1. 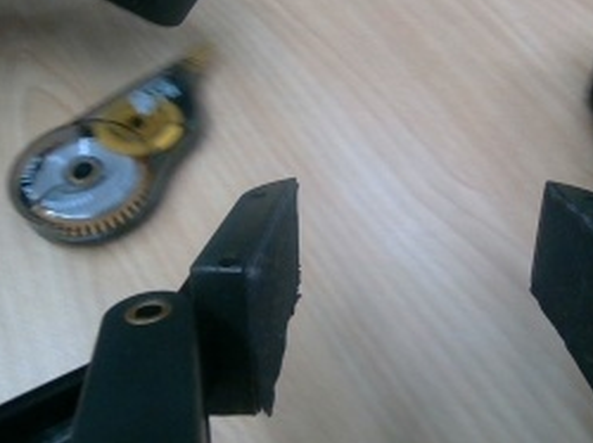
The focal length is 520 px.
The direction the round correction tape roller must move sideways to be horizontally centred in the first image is right.
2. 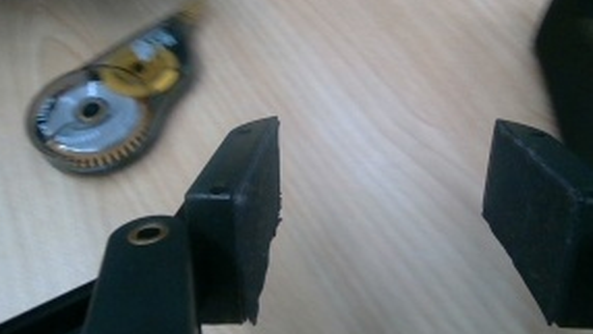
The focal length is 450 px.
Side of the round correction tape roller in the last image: left.
